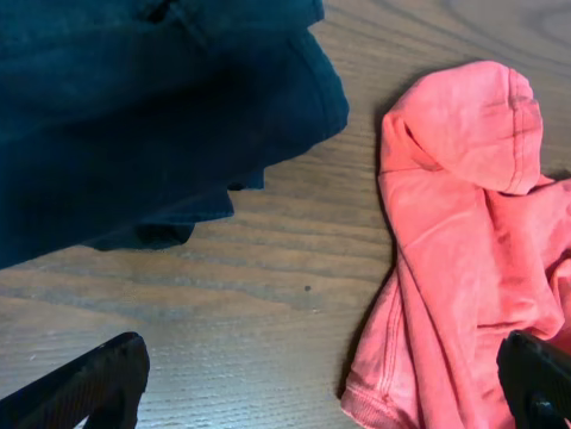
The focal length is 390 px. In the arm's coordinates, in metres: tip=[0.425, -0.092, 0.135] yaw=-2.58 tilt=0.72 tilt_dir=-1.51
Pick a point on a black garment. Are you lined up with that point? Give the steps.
Black garment: at (123, 101)
Going straight down, the gripper lands at: (227, 308)
Error right in the image: about -0.053 m
Error up in the image: about 0.072 m
Image right, in the arm's axes = (cos(yaw), sin(yaw)) = (cos(-2.58), sin(-2.58)) = (-0.846, -0.533)
Image up, in the arm's axes = (-sin(yaw), cos(yaw)) = (0.533, -0.846)
Move = error right * image right + error up * image up = -0.053 * (-0.846, -0.533) + 0.072 * (0.533, -0.846) = (0.083, -0.033) m
Goal = tip + move = (0.425, -0.092) + (0.083, -0.033) = (0.508, -0.125) m
Length of the move = sqrt(0.083^2 + (-0.033)^2) = 0.089 m
Lined up (within 0.02 m)? 0.089 >= 0.02, so no
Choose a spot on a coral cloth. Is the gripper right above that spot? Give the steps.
Coral cloth: at (558, 260)
Going straight down, the gripper lands at: (227, 308)
Error right in the image: about 0.265 m
Error up in the image: about 0.034 m
Image right, in the arm's axes = (cos(yaw), sin(yaw)) = (cos(-2.58), sin(-2.58)) = (-0.846, -0.533)
Image up, in the arm's axes = (-sin(yaw), cos(yaw)) = (0.533, -0.846)
Move = error right * image right + error up * image up = 0.265 * (-0.846, -0.533) + 0.034 * (0.533, -0.846) = (-0.206, -0.170) m
Goal = tip + move = (0.425, -0.092) + (-0.206, -0.170) = (0.219, -0.262) m
Length of the move = sqrt((-0.206)^2 + (-0.170)^2) = 0.267 m
Lined up (within 0.02 m)? 0.267 >= 0.02, so no
